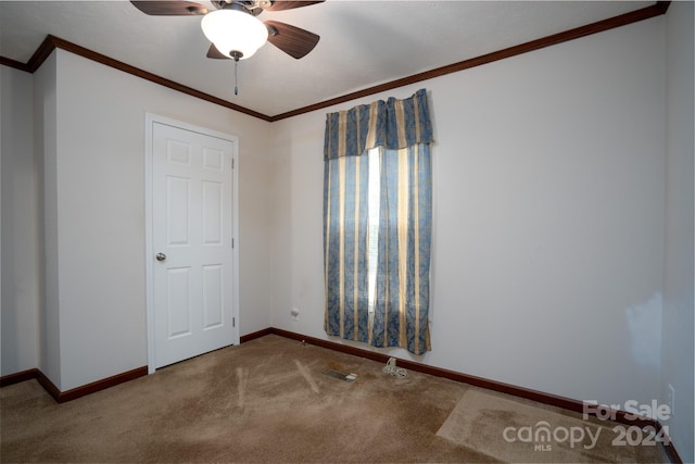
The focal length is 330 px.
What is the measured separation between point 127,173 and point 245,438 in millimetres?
2141

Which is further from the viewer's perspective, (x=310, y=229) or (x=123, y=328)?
(x=310, y=229)

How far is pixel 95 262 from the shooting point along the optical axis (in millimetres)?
2434

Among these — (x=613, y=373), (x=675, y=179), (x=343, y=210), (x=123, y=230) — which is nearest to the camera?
(x=675, y=179)

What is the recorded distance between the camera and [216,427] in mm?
2002

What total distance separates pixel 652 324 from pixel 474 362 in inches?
43.8

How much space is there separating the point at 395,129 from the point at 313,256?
1.52 m

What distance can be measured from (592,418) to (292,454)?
1.84 m

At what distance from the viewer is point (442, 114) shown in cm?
268

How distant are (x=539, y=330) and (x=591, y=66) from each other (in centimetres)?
176

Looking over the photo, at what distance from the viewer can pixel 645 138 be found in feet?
6.41

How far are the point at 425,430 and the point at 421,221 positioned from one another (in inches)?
57.3

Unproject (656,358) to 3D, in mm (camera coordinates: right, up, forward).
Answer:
(1809, -738, 1933)

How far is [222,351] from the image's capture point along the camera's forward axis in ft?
10.6

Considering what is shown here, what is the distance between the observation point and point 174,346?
2.92 meters

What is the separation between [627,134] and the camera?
200 centimetres

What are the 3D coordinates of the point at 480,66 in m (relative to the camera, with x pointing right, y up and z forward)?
(1.01, 1.25, 2.50)

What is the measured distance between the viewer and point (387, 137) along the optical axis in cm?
287

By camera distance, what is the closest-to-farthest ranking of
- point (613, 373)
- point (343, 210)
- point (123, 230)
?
point (613, 373) < point (123, 230) < point (343, 210)

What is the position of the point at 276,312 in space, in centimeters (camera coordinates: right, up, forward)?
(-82, -93, 381)

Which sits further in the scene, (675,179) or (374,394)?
(374,394)

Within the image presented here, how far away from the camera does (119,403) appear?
227 centimetres

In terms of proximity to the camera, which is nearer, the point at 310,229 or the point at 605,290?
the point at 605,290
